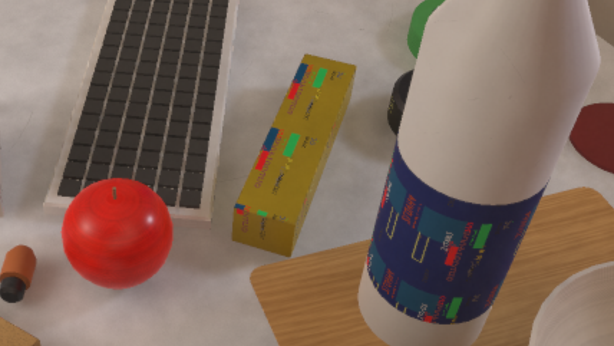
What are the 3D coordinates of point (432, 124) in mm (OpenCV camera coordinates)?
(66, -26, 469)

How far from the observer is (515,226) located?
0.51 metres

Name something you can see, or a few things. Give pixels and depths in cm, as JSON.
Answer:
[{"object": "plug", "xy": [16, 273], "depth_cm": 57.8}]

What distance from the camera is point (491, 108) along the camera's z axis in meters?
0.44

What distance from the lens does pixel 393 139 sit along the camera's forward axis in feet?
2.45

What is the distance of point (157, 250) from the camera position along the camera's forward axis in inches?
22.61

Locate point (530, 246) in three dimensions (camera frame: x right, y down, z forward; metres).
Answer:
(0.166, 0.055, 0.680)

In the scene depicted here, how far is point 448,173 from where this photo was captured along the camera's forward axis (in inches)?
18.87

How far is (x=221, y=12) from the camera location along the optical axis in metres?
0.82

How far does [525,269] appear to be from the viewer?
26.11 inches

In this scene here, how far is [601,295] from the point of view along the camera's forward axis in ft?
1.97
